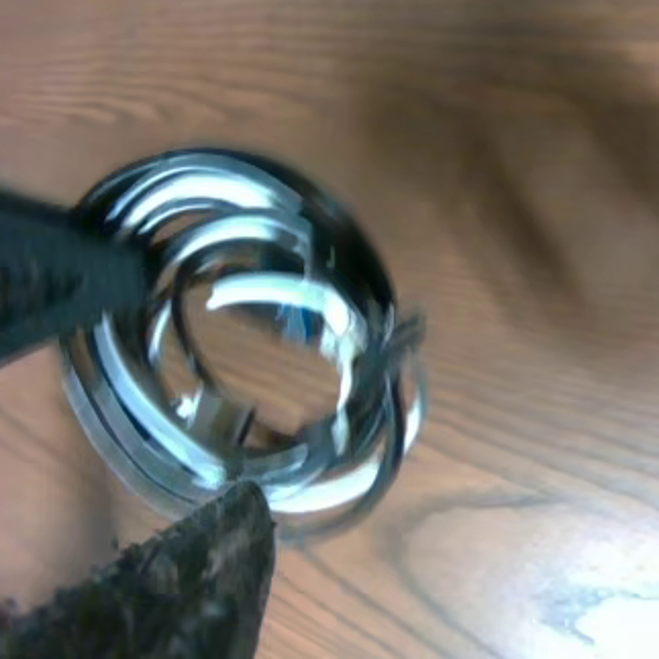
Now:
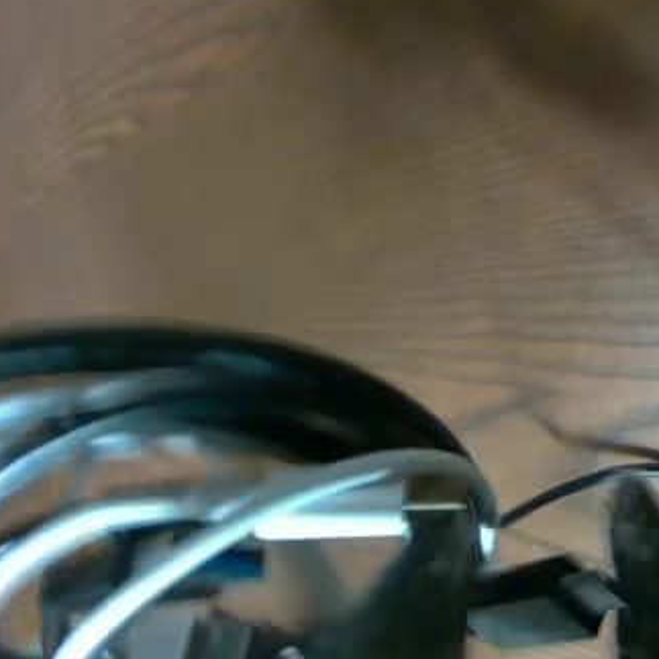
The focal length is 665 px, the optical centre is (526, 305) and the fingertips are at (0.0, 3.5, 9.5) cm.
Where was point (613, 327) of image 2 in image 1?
[476, 423]
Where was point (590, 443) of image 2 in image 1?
[424, 507]
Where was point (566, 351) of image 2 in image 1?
[437, 432]
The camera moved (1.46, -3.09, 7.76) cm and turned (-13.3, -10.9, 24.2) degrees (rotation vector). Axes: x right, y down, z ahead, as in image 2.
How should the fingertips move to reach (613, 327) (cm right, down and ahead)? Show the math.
Match in image 1: (476, 423)
Lens distortion: small
With the camera's turn undone = (476, 423) rotated by (13.3, 10.9, -24.2) degrees = (620, 255)
Parallax in y = 255 - 327 = -72 px
Pixels from centre = 255 - 305 = -50 px
Depth = (focal length * move down - pixels from centre * move ahead) / parallax = (665 * (-3.09) - (-50) * 7.76) / (-72) = (-2054.85 - (-388)) / (-72) = -1666.85 / (-72) = 23.2 cm
Right of the camera = (x - centre x) * depth / focal length = (613 - 526) * 23.2 / 665 = 3.0 cm
Down from the camera = (y - centre y) * depth / focal length = (327 - 305) * 23.2 / 665 = 0.8 cm
From the fingertips = (right, down, depth) - fingertips = (3.0, 0.8, 23.2) - (0.0, 3.5, 9.5) = (3.0, -2.7, 13.7) cm
Is that point where the fingertips would close? no
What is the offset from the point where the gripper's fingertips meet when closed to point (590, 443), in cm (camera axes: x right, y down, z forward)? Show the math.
Match in image 1: (424, 507)
Lens distortion: small
With the camera's turn undone = (424, 507) rotated by (13.3, 10.9, -24.2) degrees = (606, 347)
Parallax in y = 347 - 443 = -96 px
Pixels from centre = 347 - 305 = 42 px
Depth = (focal length * move down - pixels from centre * move ahead) / parallax = (665 * (-3.09) - 42 * 7.76) / (-96) = (-2054.85 - 325.92) / (-96) = -2380.77 / (-96) = 24.8 cm
Right of the camera = (x - centre x) * depth / focal length = (590 - 526) * 24.8 / 665 = 2.4 cm
Down from the camera = (y - centre y) * depth / focal length = (443 - 305) * 24.8 / 665 = 5.1 cm
From the fingertips = (right, down, depth) - fingertips = (2.4, 5.1, 24.8) - (0.0, 3.5, 9.5) = (2.4, 1.6, 15.3) cm
Is that point where the fingertips would close? no
